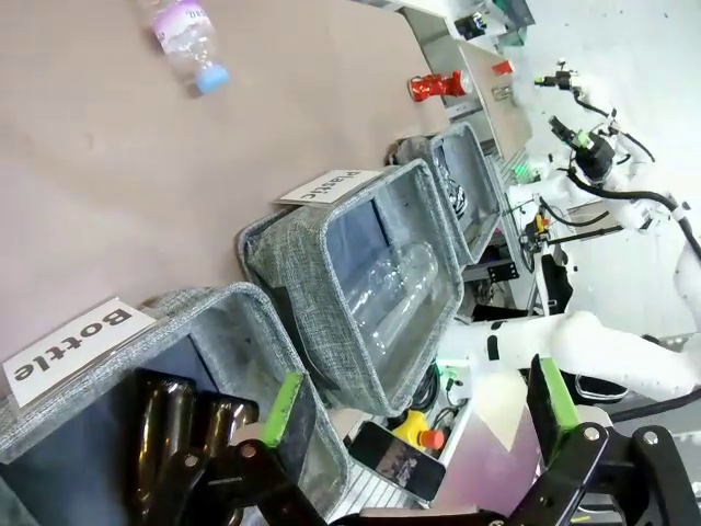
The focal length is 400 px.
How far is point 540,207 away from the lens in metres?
1.882

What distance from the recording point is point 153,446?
248 mm

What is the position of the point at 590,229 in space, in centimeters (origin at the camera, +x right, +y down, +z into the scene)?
(148.2, -24.2, 213.5)

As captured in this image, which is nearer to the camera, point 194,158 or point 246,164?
point 194,158

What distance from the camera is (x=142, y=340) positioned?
215 millimetres

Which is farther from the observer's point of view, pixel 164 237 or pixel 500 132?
pixel 500 132

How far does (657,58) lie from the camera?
2.043 metres

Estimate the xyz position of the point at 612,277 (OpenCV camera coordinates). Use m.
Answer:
(2.151, 0.073, 2.768)

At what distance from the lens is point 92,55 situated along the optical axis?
0.887 feet

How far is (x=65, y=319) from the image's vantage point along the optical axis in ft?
0.793

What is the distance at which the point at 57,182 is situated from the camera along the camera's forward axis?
247 mm

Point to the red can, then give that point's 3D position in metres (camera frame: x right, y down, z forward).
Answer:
[438, 84], at (0.180, -0.375, 0.739)

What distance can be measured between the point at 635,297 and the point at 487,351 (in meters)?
2.764

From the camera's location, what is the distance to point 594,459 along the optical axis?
0.265 ft

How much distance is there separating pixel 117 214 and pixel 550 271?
6.875 feet

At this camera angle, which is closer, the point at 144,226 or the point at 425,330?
the point at 144,226

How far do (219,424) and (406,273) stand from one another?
14.85 inches

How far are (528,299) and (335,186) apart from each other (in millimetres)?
1761
